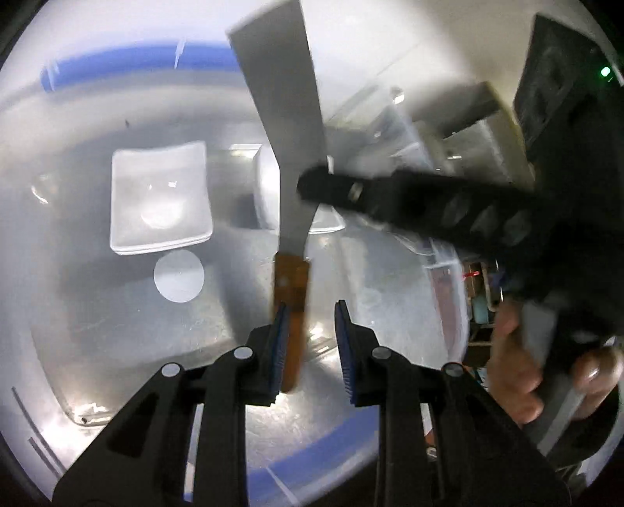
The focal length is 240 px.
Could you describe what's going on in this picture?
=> A black two-fingered gripper is positioned over a shiny metal surface, close to a flat-bladed tool with a brown handle. White square dishes and a round white disc lie on the surface, with strips of blue along its edges. On the right, a person's hand is next to some black equipment, and another dark arm reaches in towards the tool.
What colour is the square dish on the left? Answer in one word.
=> White
How far is the round white disc located at x=179, y=274 located from the spot at pixel x=448, y=375?
=> 0.221 m
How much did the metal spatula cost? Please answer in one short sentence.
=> I can't tell its price from the photo.
